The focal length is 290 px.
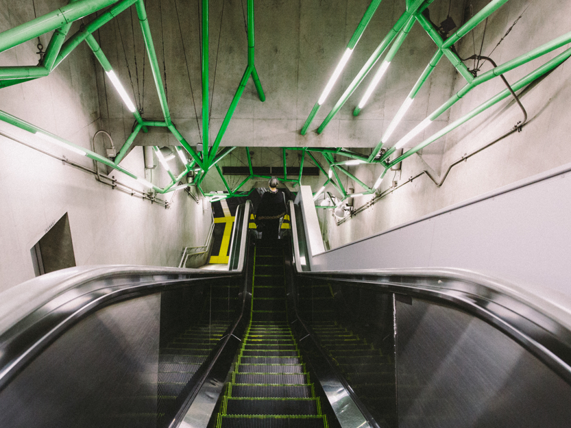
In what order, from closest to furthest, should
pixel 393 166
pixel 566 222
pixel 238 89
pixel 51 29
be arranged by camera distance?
pixel 566 222, pixel 51 29, pixel 238 89, pixel 393 166

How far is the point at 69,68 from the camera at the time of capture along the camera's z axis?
16.5 feet

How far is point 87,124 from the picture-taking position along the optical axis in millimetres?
5641

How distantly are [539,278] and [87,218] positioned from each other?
6.41 metres

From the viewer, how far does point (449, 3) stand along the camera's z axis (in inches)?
243

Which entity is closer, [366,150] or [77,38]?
[77,38]

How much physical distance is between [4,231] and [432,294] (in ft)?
15.7

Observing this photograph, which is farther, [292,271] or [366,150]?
[366,150]

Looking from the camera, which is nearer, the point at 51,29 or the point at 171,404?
the point at 171,404

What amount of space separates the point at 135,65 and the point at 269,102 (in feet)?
10.1

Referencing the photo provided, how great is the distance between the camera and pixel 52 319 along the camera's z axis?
0.83m

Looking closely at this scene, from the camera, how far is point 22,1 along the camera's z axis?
153 inches

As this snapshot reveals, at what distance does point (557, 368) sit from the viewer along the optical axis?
68 cm

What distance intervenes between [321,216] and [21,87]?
16076mm

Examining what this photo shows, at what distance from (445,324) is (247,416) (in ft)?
6.19

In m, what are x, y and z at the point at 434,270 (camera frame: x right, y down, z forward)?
(0.63, 0.24, 1.29)

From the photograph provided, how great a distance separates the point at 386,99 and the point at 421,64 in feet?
3.32

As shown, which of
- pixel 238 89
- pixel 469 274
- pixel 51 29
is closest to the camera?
pixel 469 274

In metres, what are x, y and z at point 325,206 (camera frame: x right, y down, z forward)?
(1.75, -0.33, 12.93)

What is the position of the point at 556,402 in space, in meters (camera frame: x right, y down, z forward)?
(0.61, 0.42, 0.69)

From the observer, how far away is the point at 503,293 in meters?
0.86

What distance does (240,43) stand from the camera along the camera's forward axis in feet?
20.9

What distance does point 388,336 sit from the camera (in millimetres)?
1756
